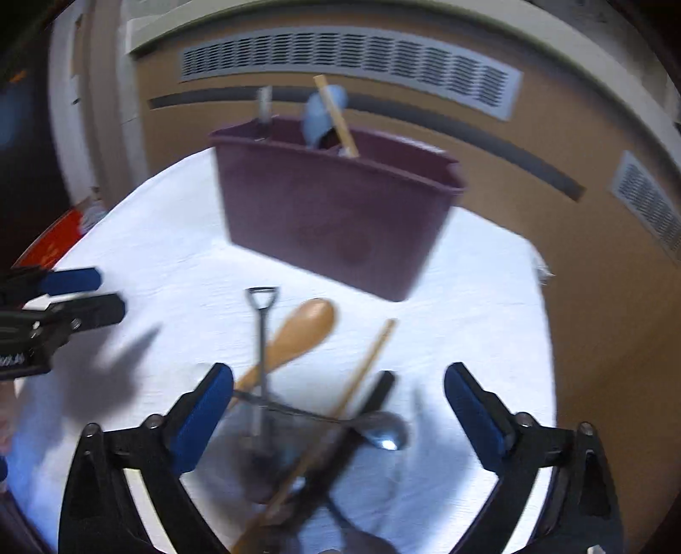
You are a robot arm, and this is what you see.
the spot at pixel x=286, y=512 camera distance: 3.9 in
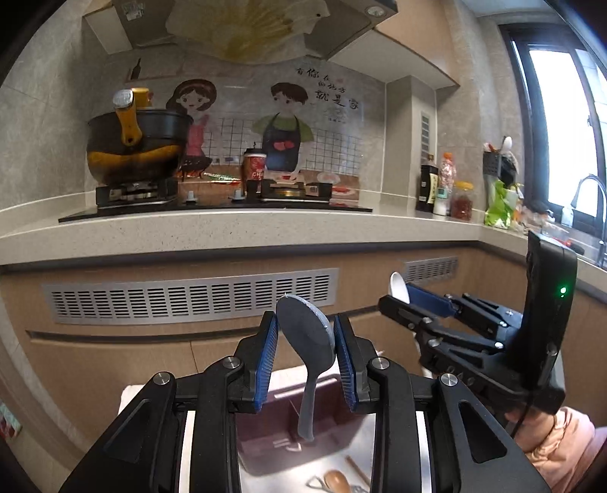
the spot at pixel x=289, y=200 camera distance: 23.8 in
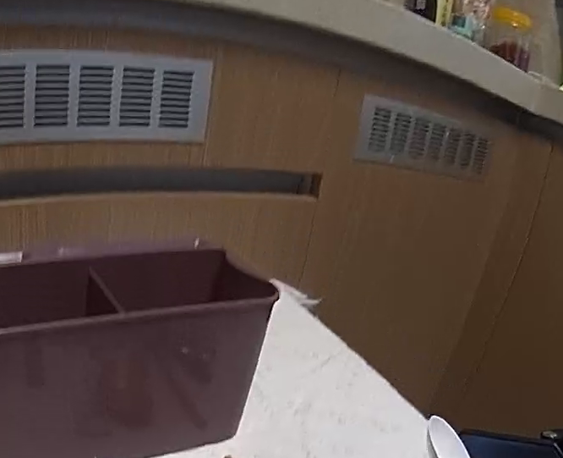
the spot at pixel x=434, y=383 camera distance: 36.3 in
